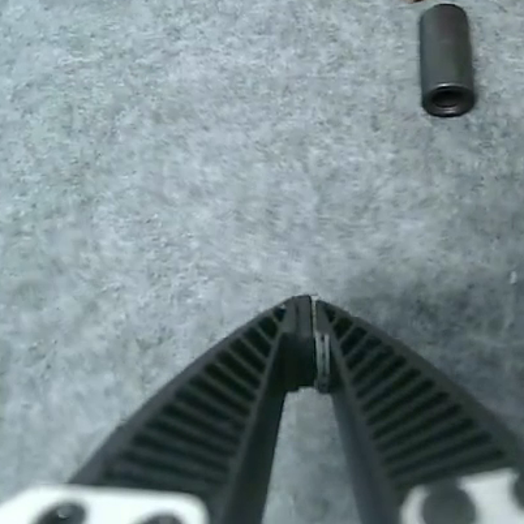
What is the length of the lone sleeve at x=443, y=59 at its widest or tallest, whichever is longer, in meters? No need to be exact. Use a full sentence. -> The estimated length of the lone sleeve at x=443, y=59 is 0.04 meters.
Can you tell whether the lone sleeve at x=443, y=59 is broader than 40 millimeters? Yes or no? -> no
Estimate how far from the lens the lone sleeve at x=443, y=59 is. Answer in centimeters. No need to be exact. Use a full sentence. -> Seen from the camera, the lone sleeve at x=443, y=59 lies at a depth of 19 centimeters.
